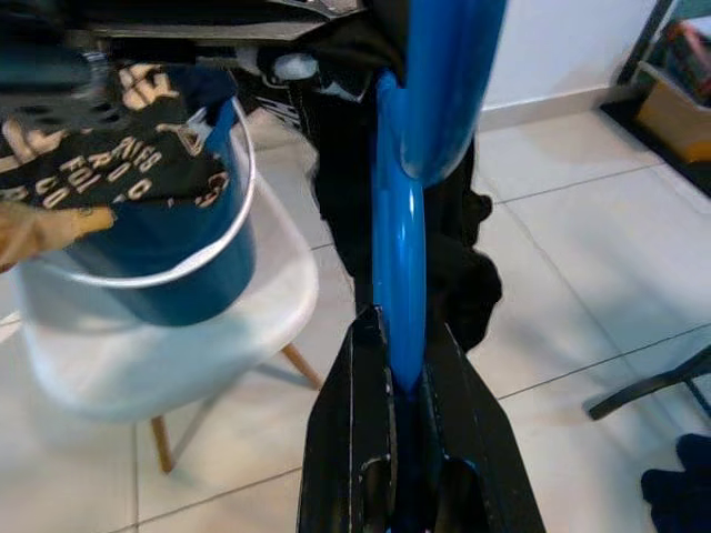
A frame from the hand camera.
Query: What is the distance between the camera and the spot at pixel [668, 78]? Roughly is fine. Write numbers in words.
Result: one hundred twenty-eight centimetres
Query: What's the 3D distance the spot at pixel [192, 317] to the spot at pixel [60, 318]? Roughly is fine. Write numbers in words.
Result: twenty centimetres
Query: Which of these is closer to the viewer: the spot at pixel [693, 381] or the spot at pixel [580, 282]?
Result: the spot at pixel [693, 381]
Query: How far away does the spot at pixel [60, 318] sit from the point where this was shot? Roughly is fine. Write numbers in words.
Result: sixty-five centimetres
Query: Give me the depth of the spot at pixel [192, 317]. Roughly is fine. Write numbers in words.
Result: sixty-three centimetres
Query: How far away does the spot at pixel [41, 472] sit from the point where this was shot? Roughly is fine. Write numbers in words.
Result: eighty-six centimetres
